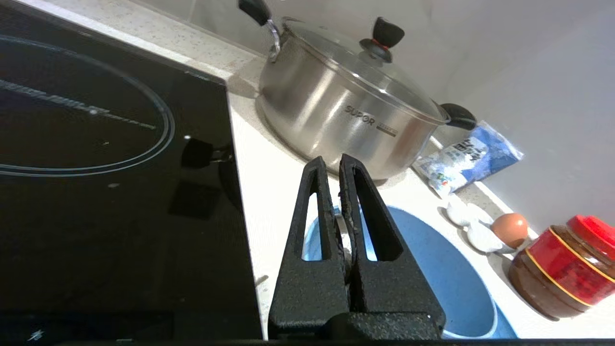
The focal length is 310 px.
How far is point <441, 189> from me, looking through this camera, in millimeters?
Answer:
542 mm
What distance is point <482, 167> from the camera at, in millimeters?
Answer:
555 mm
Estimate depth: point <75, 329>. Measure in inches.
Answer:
5.6 in
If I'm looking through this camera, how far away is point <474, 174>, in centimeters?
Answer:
55.6 cm
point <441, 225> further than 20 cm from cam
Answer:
yep
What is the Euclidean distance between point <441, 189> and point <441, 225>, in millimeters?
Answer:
99 mm
